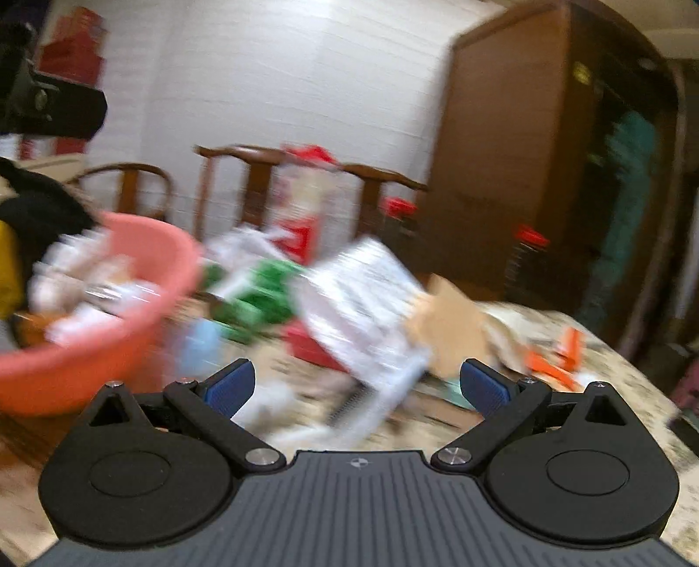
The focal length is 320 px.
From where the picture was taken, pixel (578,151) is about 75.9cm away.
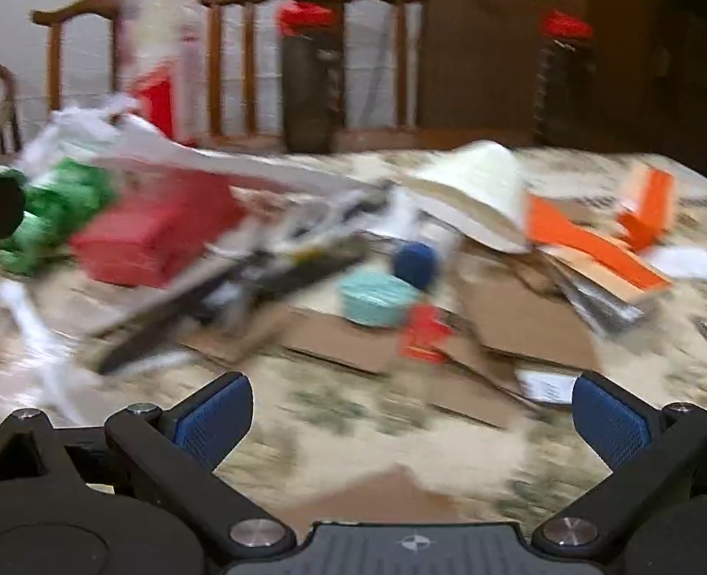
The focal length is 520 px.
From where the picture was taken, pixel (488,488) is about 20.5cm away.
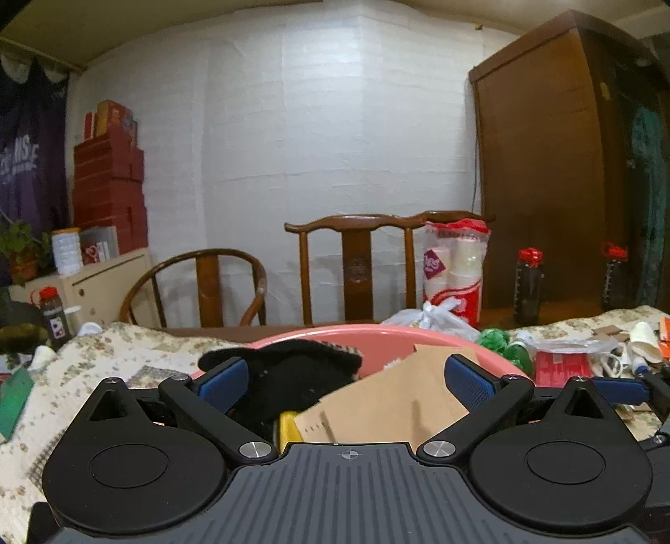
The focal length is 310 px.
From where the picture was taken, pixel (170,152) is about 133.2cm away.
